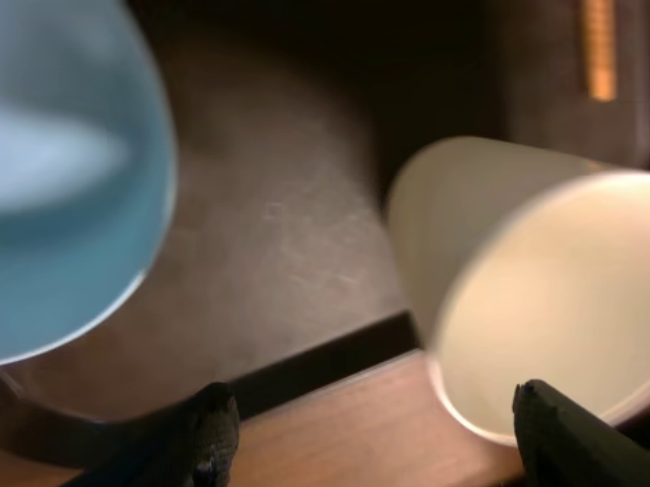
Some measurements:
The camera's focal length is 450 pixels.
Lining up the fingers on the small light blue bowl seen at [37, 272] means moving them 105 millimeters to the left and 4 millimeters up.
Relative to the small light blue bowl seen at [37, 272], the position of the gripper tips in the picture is lower.
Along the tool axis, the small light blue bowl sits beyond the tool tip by 51 millimeters.
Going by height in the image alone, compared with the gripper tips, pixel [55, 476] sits lower.
